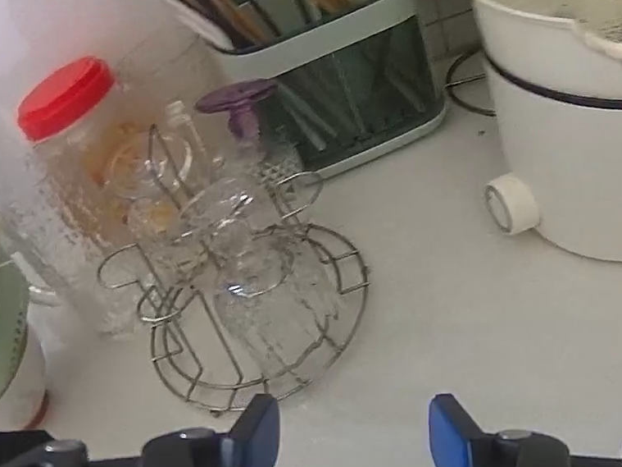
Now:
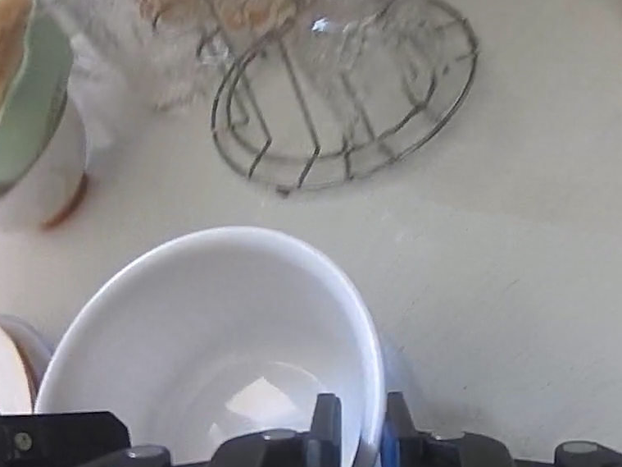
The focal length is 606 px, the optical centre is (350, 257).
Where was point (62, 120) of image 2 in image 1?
[25, 351]
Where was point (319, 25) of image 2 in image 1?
[233, 289]
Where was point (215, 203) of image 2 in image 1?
[161, 422]
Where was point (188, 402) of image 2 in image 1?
out of view
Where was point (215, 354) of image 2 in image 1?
out of view
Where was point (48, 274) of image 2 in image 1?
out of view
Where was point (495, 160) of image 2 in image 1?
[385, 380]
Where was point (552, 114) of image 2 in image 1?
[431, 334]
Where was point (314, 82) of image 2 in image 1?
[233, 333]
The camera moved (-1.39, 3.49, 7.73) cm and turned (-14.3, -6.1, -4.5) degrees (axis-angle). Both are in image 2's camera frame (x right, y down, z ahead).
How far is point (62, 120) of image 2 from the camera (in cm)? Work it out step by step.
In image 1: (25, 351)
Lens distortion: too large to triangulate
Estimated depth ~ 34.6 cm
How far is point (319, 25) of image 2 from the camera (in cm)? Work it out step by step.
In image 1: (233, 289)
Lens distortion: too large to triangulate
Estimated depth ~ 26.1 cm
